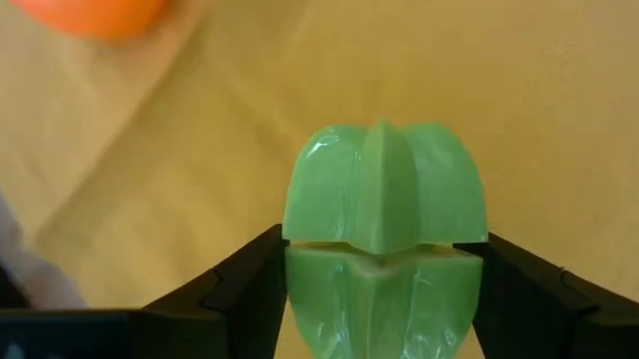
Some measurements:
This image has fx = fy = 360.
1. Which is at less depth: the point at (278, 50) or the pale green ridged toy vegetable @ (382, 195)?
The pale green ridged toy vegetable @ (382, 195).
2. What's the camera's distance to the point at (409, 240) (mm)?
About 87 millimeters.
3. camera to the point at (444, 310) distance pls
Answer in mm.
About 88 millimeters.
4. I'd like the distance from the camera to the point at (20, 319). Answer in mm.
About 36 millimeters.
